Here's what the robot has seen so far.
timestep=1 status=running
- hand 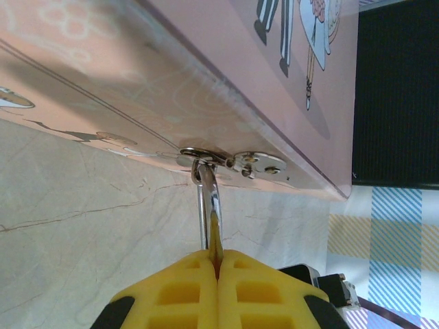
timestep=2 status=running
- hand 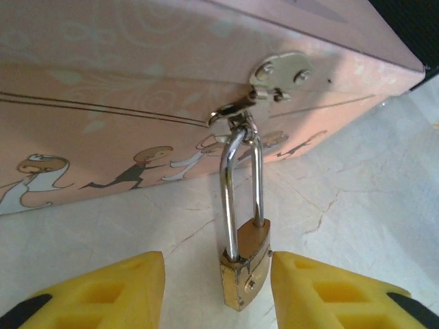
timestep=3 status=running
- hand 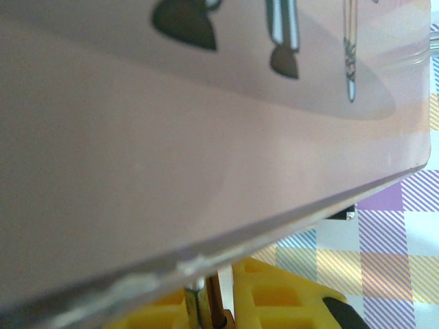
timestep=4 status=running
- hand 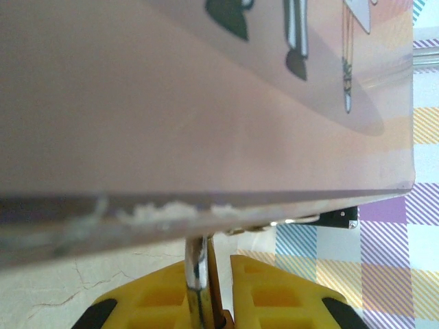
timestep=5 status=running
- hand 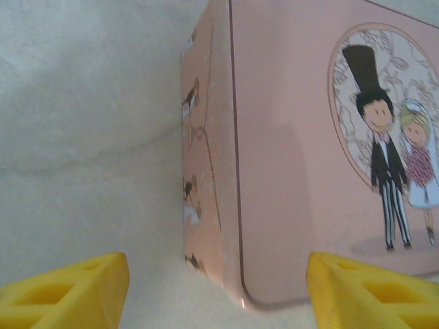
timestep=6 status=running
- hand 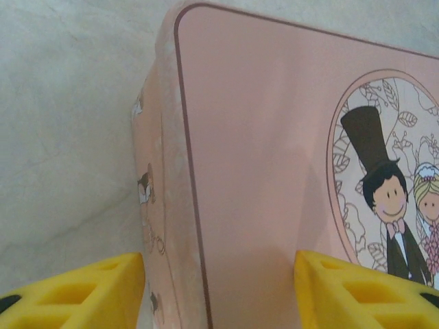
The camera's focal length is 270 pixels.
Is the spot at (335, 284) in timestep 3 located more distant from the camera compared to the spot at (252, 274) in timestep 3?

Yes

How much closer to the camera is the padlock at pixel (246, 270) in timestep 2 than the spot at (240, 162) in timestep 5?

2.4 centimetres

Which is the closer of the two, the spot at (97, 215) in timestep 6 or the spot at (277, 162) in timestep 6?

The spot at (277, 162) in timestep 6

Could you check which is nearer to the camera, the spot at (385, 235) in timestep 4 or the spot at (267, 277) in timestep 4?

The spot at (267, 277) in timestep 4

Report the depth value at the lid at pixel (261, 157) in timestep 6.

10.6 centimetres

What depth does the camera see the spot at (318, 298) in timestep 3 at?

6.1 centimetres

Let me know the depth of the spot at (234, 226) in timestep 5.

11.7 centimetres

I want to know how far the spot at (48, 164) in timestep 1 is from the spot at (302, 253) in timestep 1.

38.1 centimetres

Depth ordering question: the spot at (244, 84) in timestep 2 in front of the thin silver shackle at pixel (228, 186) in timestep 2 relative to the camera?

Yes

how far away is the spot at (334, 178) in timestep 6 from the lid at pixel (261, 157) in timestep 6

3.8 centimetres

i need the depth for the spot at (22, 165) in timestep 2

6.6 centimetres

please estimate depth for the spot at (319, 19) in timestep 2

7.5 centimetres

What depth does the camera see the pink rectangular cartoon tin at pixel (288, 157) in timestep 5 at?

13.1 centimetres

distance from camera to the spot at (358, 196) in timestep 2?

21.5 centimetres

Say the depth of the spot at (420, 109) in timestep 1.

40.8 centimetres

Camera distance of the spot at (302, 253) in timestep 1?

40.2 centimetres

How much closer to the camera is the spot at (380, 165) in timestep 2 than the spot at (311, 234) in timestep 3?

33.4 centimetres

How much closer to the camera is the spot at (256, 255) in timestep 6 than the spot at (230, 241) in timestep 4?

41.4 centimetres

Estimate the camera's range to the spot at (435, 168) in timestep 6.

14.3 centimetres

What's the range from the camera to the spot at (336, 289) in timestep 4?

55.5 centimetres

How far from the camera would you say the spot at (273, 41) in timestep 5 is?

14.0 centimetres

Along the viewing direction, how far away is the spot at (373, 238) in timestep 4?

56.3 centimetres

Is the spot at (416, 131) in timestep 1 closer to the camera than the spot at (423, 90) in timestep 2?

Yes

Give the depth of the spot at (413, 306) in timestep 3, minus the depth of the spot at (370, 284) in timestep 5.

45.0 centimetres

